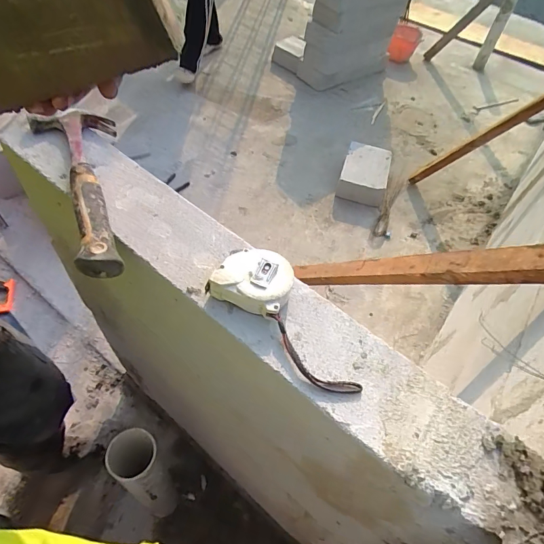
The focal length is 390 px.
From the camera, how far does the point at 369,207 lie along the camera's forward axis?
178.4cm

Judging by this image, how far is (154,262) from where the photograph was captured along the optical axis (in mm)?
414

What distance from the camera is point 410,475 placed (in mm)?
315

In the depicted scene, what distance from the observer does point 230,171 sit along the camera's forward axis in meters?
1.882

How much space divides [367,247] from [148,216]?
1332mm

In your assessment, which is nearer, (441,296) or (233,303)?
(233,303)

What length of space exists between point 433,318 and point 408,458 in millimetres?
1232

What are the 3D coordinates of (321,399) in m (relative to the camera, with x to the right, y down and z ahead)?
(0.044, 0.114, 0.344)

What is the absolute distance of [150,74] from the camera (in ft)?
7.683

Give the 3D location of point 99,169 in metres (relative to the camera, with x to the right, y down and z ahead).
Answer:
(-0.219, -0.129, 0.488)

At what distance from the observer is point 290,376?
0.357 m

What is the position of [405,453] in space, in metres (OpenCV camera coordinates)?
(0.112, 0.153, 0.325)

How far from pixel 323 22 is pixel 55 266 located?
219.3 centimetres

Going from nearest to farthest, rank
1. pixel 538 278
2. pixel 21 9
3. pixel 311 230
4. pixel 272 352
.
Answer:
pixel 21 9, pixel 272 352, pixel 538 278, pixel 311 230

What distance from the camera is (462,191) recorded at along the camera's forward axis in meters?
1.885

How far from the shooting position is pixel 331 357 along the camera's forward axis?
1.220 feet

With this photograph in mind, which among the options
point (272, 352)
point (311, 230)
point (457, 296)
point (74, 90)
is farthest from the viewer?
point (311, 230)

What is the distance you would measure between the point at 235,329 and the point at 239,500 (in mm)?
839

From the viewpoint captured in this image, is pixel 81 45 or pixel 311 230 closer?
pixel 81 45

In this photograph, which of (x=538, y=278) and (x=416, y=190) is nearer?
(x=538, y=278)

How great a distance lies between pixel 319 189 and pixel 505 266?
130.5 centimetres

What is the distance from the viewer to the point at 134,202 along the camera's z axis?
46.2 centimetres

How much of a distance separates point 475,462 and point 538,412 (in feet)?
0.620
